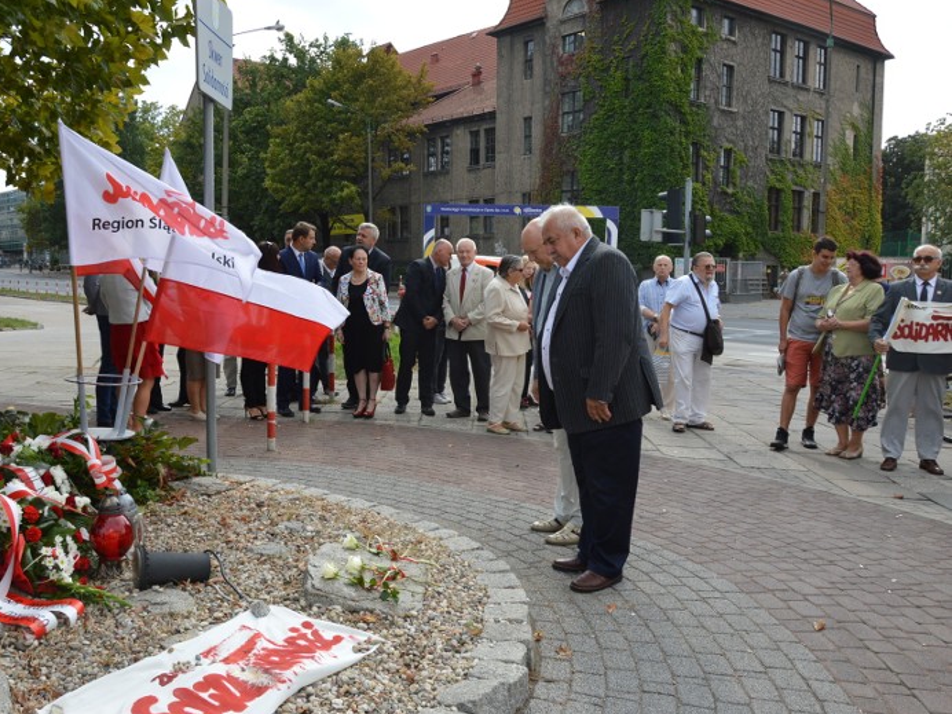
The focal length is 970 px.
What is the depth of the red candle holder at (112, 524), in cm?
452.0
